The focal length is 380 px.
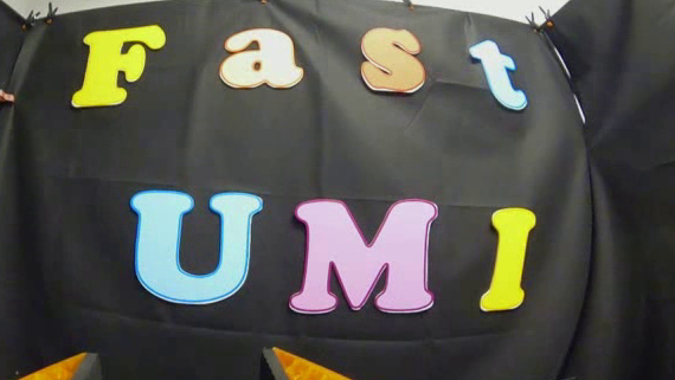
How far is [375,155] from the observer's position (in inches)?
39.24

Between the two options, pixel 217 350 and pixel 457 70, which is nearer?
pixel 217 350

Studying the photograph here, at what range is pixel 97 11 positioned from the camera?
94.7 centimetres

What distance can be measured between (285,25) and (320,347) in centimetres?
101.9

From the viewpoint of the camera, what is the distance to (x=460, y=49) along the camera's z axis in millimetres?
1149

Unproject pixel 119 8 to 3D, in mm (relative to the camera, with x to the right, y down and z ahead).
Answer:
(-652, -700, 963)

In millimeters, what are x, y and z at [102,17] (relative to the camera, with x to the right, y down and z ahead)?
(-703, -666, 944)

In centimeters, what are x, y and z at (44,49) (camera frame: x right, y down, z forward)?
(-89.3, -54.7, 87.8)

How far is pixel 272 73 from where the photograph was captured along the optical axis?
100.2 cm

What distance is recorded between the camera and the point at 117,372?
2.395 ft

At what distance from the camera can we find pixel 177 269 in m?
0.826

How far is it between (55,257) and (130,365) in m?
0.381

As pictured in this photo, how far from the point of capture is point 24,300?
71.1 centimetres

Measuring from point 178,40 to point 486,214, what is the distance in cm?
104.8

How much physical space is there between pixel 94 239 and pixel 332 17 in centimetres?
102.1

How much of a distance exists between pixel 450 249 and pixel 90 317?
0.940 m

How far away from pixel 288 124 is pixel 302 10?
1.526 ft

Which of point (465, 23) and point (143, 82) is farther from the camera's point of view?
point (465, 23)

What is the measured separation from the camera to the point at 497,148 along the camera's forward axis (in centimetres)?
107.7

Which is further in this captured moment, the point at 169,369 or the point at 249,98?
the point at 249,98

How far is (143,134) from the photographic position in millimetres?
885
